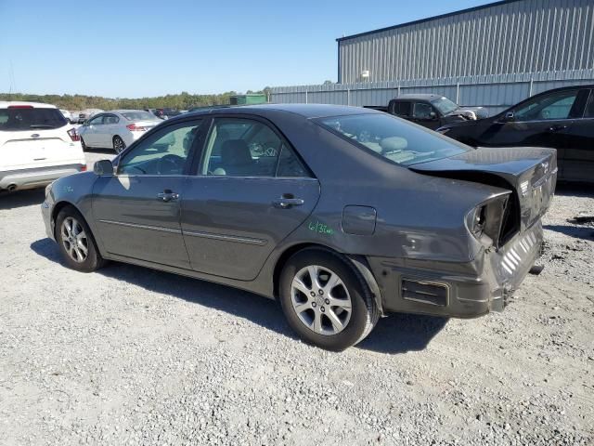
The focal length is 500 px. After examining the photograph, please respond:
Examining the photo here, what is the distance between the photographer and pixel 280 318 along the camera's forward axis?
12.8ft

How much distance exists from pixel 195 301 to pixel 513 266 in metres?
2.54

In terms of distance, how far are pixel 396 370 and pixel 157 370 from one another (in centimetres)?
153

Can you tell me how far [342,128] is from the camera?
136 inches

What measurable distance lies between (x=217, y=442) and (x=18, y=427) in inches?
44.5

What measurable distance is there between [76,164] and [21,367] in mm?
6169

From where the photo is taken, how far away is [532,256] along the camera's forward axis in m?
3.48

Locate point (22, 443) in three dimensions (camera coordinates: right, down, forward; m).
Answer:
(-1.42, 1.14, 2.58)

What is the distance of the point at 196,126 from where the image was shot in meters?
4.02

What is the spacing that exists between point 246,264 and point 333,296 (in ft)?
2.44

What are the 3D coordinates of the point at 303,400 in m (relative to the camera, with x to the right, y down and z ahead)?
(0.03, 1.01, 2.83)

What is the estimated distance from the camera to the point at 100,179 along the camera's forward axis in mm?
4715

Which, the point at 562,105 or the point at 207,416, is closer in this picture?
the point at 207,416

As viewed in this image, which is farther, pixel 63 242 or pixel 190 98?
pixel 190 98

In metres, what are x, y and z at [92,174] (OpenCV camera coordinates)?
(-2.00, -0.48, 4.88)

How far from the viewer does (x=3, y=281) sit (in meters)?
4.96

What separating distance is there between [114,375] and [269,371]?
99 centimetres

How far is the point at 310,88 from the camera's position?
25.9 m

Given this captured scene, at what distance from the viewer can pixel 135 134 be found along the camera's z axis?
15.9m

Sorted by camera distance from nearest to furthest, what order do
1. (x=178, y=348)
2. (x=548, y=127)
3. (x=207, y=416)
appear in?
(x=207, y=416) → (x=178, y=348) → (x=548, y=127)

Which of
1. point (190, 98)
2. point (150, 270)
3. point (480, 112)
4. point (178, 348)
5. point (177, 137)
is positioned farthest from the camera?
point (190, 98)

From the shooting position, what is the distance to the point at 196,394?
2934 mm

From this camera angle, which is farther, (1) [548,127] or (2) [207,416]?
(1) [548,127]
